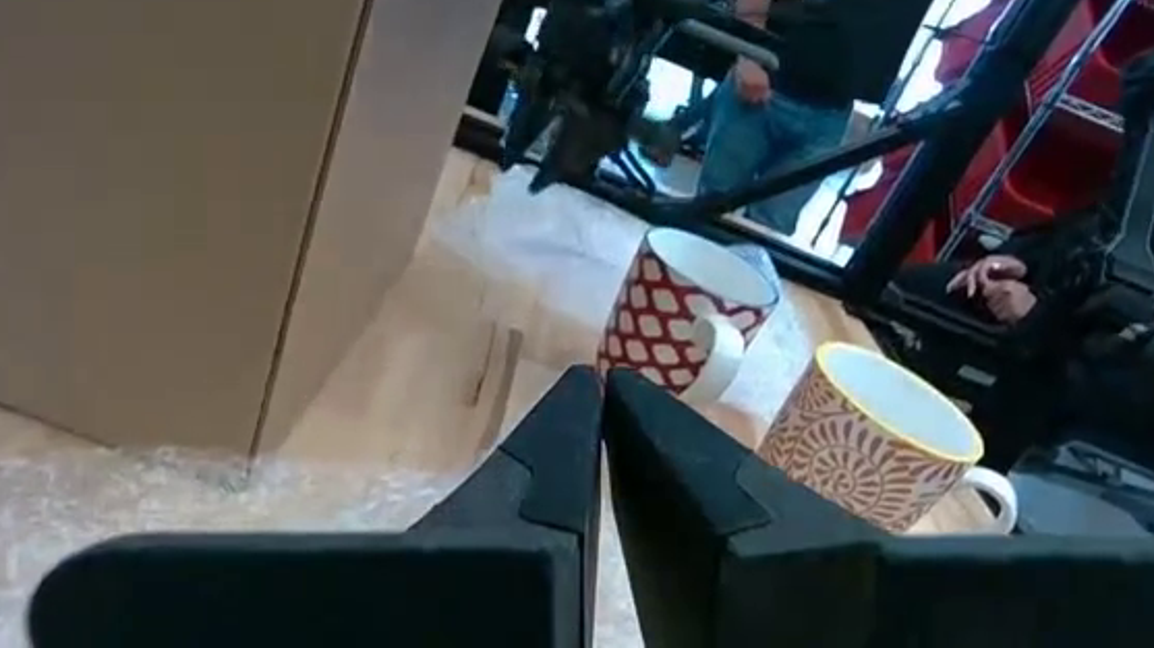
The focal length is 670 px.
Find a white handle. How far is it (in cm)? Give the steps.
Pixel: (715, 336)
Edges: (707, 403), (723, 317)
Size in pixels = √((723 − 707)² + (403 − 317)²) = 87 px
Real size ≈ 4.6 cm
Depth = focal length × real size ÷ size in pixels = 670 × 4.6 ÷ 87 = 35.4 cm
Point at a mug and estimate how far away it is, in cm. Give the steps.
Pixel: (873, 439)
Edges: (792, 392), (1015, 519)
Size in pixels = √((1015 − 792)² + (519 − 392)²) = 257 px
Real size ≈ 11.5 cm
Depth = focal length × real size ÷ size in pixels = 670 × 11.5 ÷ 257 = 30.0 cm
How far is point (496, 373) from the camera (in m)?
0.387
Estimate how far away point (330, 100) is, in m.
0.180
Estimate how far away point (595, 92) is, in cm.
49.7
